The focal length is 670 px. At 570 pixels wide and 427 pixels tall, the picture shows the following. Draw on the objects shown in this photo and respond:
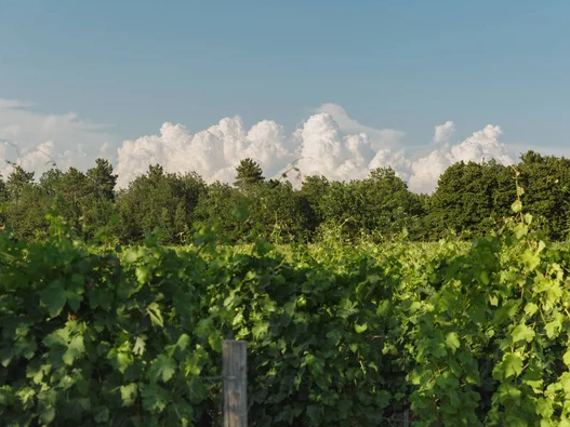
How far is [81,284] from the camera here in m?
3.51

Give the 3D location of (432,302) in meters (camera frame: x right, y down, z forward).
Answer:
(1.03, 0.62, 4.69)

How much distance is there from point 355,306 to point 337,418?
2.96ft

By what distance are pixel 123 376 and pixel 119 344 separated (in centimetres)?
18

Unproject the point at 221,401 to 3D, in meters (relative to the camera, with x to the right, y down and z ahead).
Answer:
(-0.49, 1.44, 5.18)

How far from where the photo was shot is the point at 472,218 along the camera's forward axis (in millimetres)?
58832

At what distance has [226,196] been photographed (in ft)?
217

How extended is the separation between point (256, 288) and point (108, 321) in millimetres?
1672

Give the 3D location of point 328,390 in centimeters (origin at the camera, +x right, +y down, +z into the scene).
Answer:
(34, 138, 525)

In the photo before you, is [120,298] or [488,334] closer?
[120,298]

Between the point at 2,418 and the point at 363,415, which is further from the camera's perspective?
the point at 363,415

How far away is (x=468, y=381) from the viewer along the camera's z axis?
192 inches

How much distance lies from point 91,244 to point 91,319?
41 centimetres

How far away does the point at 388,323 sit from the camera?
6.61 m

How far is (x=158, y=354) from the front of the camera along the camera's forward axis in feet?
12.2

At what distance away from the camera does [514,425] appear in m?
4.82

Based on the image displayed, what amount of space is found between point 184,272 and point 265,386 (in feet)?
5.05

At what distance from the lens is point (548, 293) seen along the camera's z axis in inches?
182

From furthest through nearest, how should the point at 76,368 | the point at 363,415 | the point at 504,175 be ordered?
the point at 504,175 > the point at 363,415 > the point at 76,368

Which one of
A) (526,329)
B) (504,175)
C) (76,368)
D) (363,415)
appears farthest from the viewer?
(504,175)

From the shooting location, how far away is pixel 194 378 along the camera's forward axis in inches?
145

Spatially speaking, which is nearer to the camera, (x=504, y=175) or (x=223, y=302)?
(x=223, y=302)

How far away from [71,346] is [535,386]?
125 inches
